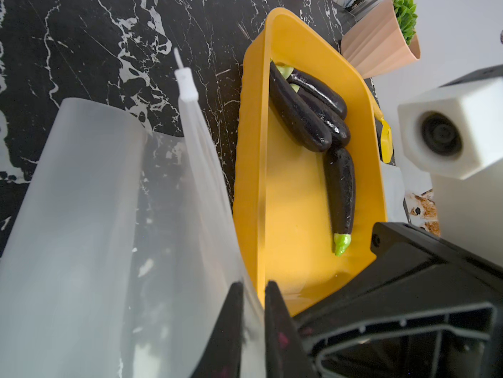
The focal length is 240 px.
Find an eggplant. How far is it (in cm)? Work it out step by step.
Pixel: (309, 130)
Edge pixels: (282, 119), (303, 101)
Size in the image = sqrt((303 - 282)^2 + (119 - 101)^2) = 28 px
Physical size ≈ 3.8 cm
Depth = focal length * physical size / size in the image = 240 * 3.8 / 28 = 32.6 cm
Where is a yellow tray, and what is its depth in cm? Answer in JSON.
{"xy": [280, 189], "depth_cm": 32.0}
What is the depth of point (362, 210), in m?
0.37
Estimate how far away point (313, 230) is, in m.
0.35
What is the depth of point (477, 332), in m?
0.08
